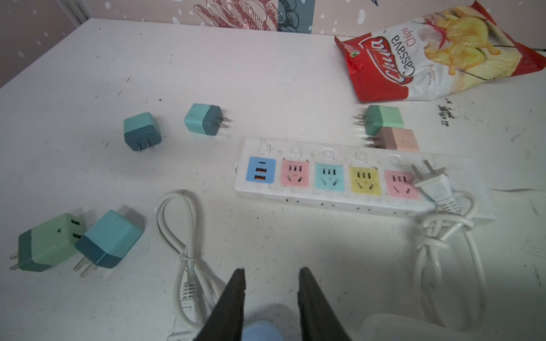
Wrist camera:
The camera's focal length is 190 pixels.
Question: Compare the depth of the spot at (61, 10) and the spot at (118, 274); which is closer to the camera?
Answer: Closer: the spot at (118, 274)

Question: Say the depth of the spot at (58, 195).
Answer: It's 25.8 centimetres away.

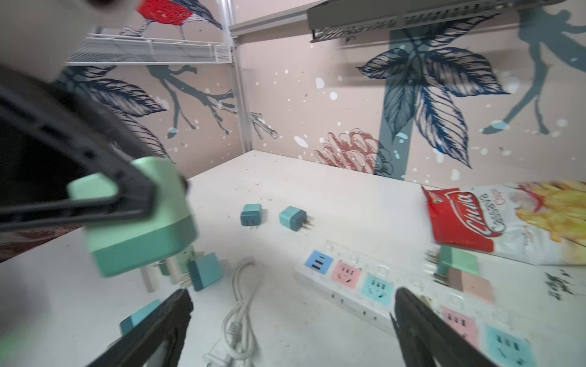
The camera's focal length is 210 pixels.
Question: Compare the depth of the spot at (148, 176) and the spot at (145, 302); which is closer to the camera?
Answer: Closer: the spot at (148, 176)

Question: Say the depth of the spot at (399, 270).
Answer: It's 29.0 centimetres away.

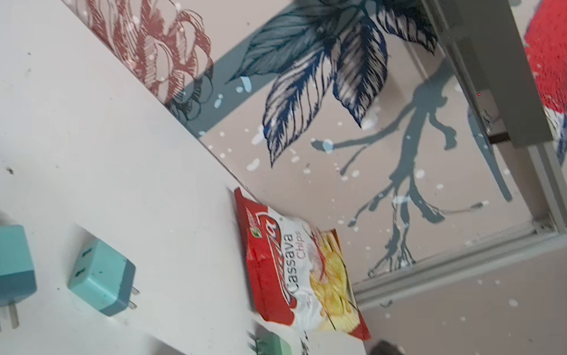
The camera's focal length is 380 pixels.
Question: Compare the depth of the spot at (524, 59) and the spot at (384, 211); which is closer to the camera?
Answer: Closer: the spot at (524, 59)

Question: Say the depth of the spot at (487, 269).
Answer: It's 93.6 centimetres away.

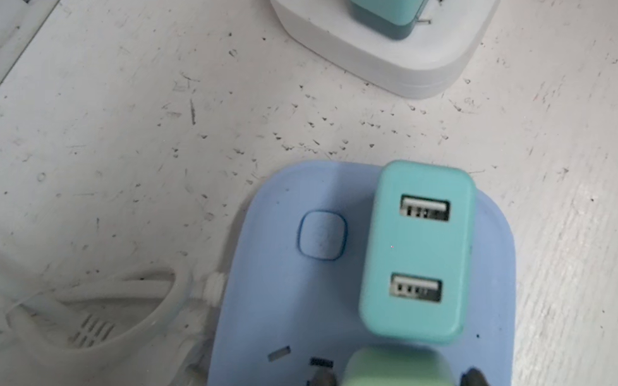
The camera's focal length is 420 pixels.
Question: Say the depth of the spot at (124, 111).
Answer: It's 21.1 centimetres away.

